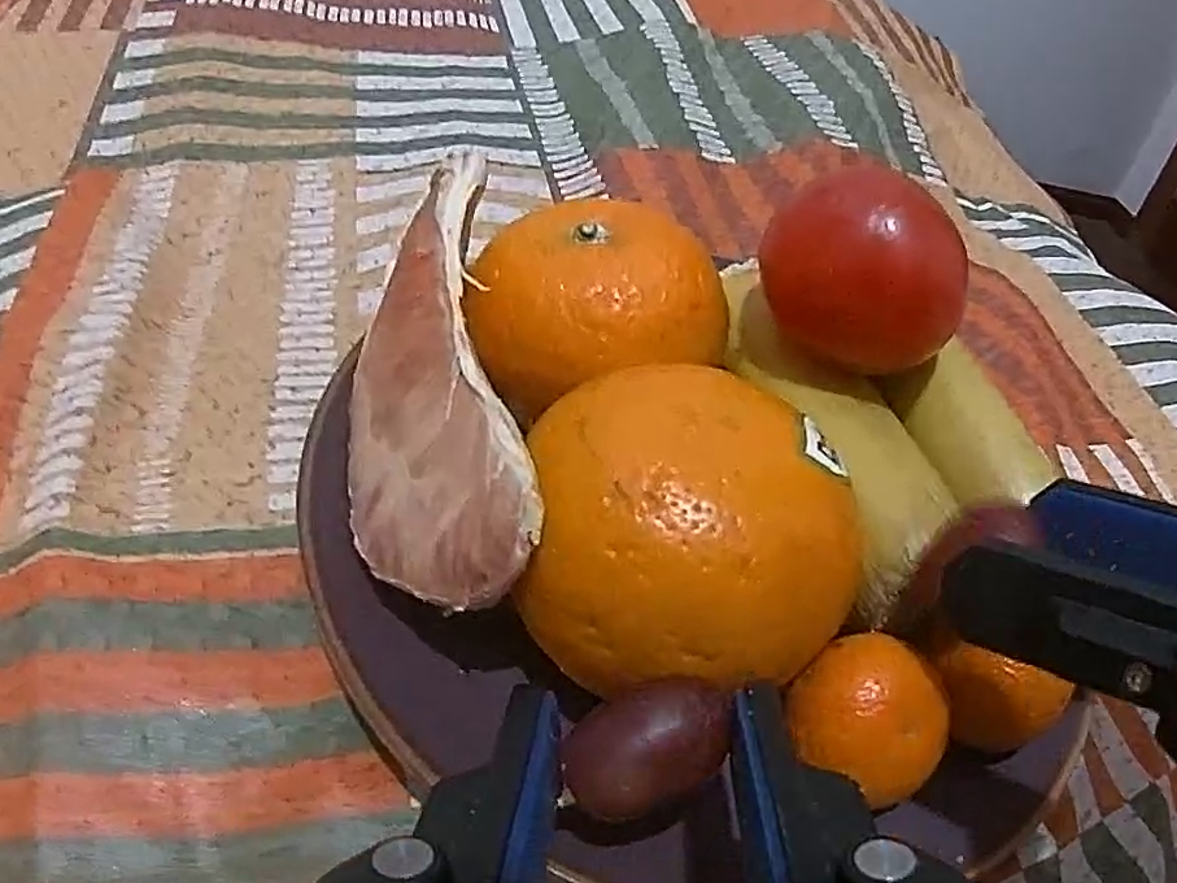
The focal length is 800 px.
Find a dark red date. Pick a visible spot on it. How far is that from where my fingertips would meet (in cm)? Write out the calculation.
Where the fingertips would meet: at (653, 714), depth ≈ 13.1 cm
Dark red date: at (644, 747), depth ≈ 11.1 cm
Ahead = object depth - fingertip depth = 11.1 - 13.1 = -2.0 cm
Right of the fingertips ≈ -0.1 cm
Down from the fingertips ≈ 0.0 cm
Total distance = √(ahead² + right² + down²) = √((-2.0)² + (-0.1)² + 0.0²) = 2.0 cm
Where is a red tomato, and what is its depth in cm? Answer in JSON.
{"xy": [862, 268], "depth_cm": 16.3}
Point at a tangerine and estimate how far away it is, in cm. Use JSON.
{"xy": [594, 307], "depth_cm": 16.5}
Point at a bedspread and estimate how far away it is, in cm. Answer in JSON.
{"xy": [1, 578], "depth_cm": 13.1}
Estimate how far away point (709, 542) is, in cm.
12.4
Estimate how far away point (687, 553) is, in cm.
12.3
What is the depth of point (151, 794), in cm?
12.1
